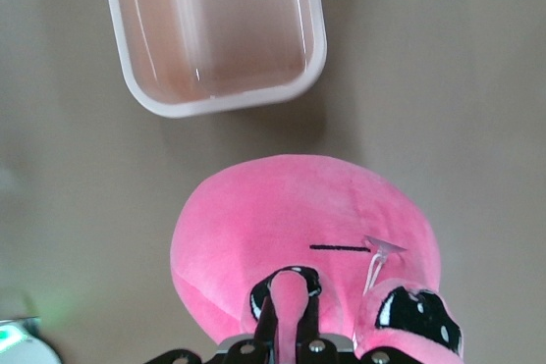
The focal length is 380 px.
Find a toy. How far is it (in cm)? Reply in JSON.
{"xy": [287, 227], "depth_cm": 21.7}
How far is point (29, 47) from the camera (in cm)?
58.4
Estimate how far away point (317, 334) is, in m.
0.129
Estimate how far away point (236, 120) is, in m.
0.568
